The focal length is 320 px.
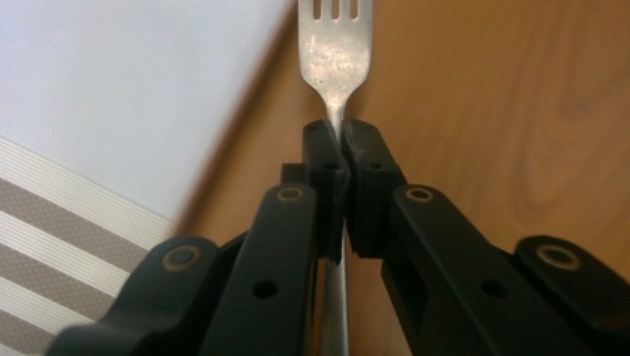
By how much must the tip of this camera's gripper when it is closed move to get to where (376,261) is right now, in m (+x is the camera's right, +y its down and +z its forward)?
(0.020, 0.038, 0.021)

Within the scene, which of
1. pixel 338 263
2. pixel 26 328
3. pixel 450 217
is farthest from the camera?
pixel 26 328

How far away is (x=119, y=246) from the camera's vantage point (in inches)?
5.07

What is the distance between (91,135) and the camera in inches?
5.12

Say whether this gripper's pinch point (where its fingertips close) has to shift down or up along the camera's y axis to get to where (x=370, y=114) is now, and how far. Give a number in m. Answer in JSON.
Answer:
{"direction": "up", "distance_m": 0.021}

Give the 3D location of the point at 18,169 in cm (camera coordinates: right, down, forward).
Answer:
(-11.9, -0.3, 12.8)

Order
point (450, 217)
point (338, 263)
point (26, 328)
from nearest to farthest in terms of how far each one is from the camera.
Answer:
point (450, 217), point (338, 263), point (26, 328)

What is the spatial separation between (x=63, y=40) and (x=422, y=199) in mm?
152

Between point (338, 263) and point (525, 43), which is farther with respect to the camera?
point (525, 43)

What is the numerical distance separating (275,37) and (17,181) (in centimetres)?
11.9

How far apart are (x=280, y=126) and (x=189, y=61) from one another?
47 millimetres

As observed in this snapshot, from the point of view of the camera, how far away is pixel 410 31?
13.0 centimetres

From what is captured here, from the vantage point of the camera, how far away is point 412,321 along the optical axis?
7.3cm

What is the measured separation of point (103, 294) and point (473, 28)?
18.4 centimetres

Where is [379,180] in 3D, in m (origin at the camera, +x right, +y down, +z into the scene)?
(0.017, 0.000, 0.084)

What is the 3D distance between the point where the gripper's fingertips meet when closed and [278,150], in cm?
2.9

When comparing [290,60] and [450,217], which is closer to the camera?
[450,217]

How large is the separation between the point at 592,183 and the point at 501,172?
0.131 feet

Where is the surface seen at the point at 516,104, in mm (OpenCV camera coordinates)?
(83, -30, 132)

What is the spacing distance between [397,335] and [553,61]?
130mm

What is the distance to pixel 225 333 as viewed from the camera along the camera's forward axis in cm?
4.6

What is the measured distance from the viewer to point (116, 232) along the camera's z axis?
12.9 centimetres

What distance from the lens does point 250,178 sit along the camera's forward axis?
0.127 metres

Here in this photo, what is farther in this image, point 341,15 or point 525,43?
point 525,43

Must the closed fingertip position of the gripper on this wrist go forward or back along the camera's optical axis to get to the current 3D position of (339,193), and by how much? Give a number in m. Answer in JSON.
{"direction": "back", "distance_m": 0.021}

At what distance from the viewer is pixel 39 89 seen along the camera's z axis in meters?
0.129

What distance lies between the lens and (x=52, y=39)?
5.12 inches
